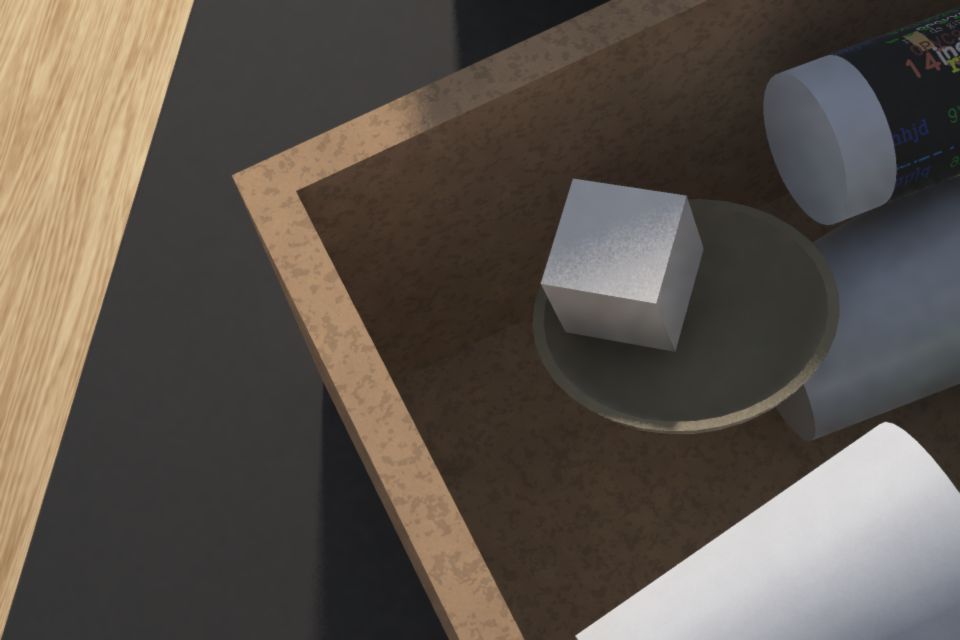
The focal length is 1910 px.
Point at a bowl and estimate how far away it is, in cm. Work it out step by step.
Position in the image: (725, 337)
Endpoints: (571, 396), (819, 252)
Size in pixels = √((819 - 571)² + (396 - 252)²) = 287 px
Physical size ≈ 8.0 cm
Distance from the camera = focal length × physical size / size in pixels = 1910 × 8.0 / 287 = 53.2 cm
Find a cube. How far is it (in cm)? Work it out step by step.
Position in the image: (623, 264)
Endpoints: (609, 339), (636, 188)
Size in pixels = √((636 - 609)² + (339 - 188)²) = 153 px
Physical size ≈ 4.3 cm
Distance from the camera = focal length × physical size / size in pixels = 1910 × 4.3 / 153 = 53.7 cm
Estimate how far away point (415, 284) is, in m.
0.556
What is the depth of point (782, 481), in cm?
56.4
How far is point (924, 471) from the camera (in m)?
0.426
